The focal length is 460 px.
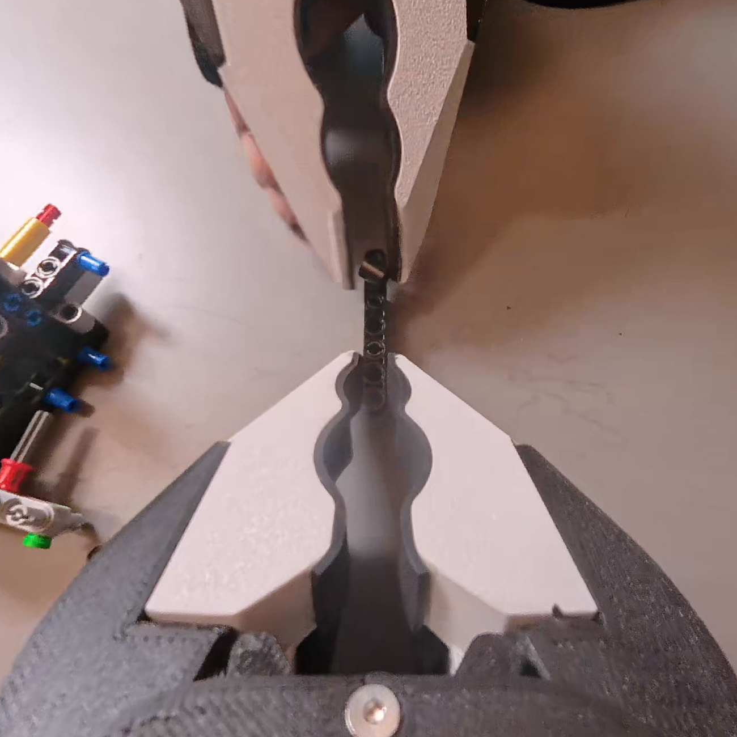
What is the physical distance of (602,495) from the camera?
142mm

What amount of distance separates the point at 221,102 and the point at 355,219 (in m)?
0.079

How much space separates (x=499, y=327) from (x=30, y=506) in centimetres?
15.2

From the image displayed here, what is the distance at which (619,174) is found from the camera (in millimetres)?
187

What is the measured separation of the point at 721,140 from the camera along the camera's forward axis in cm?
19.3

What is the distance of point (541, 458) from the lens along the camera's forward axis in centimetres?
9.1

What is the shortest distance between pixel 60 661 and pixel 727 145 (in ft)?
0.865

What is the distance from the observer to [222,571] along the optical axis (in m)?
0.068

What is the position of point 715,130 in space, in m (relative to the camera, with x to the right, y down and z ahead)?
(0.144, -0.097, 0.195)

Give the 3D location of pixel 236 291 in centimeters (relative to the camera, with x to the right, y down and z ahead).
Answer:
(-4.7, -2.7, 16.7)

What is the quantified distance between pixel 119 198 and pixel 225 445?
13.4 cm

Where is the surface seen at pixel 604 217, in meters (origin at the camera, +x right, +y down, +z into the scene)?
(0.091, -0.057, 0.179)

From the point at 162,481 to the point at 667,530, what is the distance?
15.9 centimetres

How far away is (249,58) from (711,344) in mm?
171

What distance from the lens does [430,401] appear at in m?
0.109

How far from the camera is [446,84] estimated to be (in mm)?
127

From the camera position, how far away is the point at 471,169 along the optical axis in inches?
7.37

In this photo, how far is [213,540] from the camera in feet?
0.239
